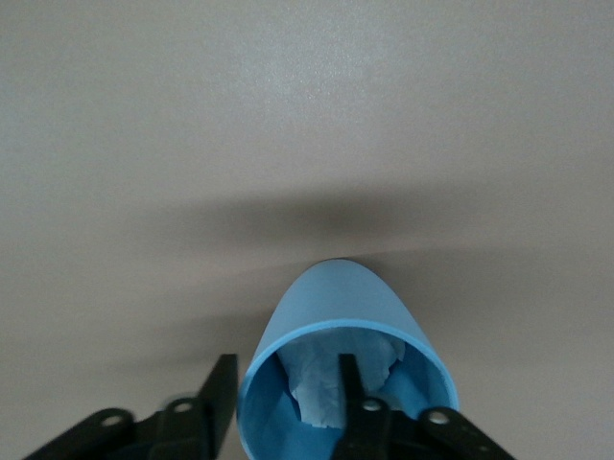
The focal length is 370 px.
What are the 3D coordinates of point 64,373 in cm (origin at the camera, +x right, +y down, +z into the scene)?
(-16.6, 9.4, 24.9)

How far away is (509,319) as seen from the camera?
231 mm

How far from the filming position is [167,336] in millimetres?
240

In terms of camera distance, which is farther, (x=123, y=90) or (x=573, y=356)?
(x=573, y=356)

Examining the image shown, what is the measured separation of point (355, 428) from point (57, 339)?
22.8 centimetres

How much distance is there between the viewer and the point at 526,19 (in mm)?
190

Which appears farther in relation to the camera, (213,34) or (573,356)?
(573,356)

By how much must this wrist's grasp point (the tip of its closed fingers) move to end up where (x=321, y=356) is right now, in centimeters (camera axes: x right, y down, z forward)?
(1.6, -0.5, 0.9)

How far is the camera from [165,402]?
25.2cm

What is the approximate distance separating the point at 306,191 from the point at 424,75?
0.09 m

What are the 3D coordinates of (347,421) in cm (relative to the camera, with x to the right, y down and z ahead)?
(1.1, 5.6, 11.0)

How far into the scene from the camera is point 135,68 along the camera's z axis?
7.89 inches

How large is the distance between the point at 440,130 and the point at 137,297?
207 mm

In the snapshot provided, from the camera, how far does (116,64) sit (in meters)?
0.20

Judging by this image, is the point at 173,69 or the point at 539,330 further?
the point at 539,330

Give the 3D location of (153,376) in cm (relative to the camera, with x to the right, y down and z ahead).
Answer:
(-10.5, 9.5, 24.7)

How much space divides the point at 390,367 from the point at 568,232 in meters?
0.14

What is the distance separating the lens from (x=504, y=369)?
0.24 metres

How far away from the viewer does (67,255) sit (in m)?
0.23

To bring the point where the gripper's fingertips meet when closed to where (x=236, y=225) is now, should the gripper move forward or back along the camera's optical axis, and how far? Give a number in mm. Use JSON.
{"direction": "forward", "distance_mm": 56}

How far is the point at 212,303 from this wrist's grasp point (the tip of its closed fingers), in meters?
0.09

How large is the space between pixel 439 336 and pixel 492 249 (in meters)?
0.06

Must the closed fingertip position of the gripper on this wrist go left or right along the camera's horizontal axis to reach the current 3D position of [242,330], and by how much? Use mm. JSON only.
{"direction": "left", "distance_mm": 33}

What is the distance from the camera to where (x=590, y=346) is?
0.768 feet

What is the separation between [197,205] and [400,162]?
12.0 cm
